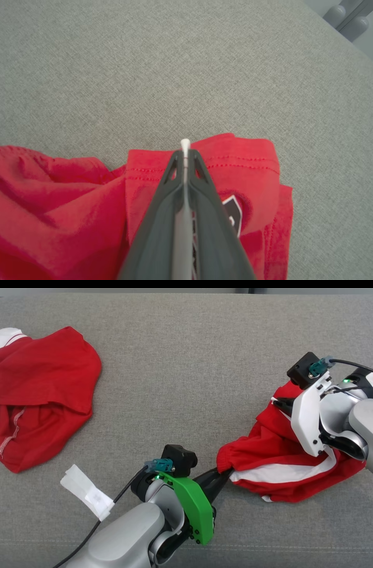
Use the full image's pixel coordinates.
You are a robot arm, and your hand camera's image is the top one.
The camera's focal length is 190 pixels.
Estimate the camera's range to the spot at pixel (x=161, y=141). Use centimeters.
Around 16.4 cm.
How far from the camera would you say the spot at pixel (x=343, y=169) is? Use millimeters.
Around 180 mm.
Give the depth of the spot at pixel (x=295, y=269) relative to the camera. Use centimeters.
Around 15.2 cm.
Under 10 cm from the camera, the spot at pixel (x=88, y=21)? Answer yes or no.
No.
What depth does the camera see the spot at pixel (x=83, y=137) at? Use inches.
Around 6.3 in.
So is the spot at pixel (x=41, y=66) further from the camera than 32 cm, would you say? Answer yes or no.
No.
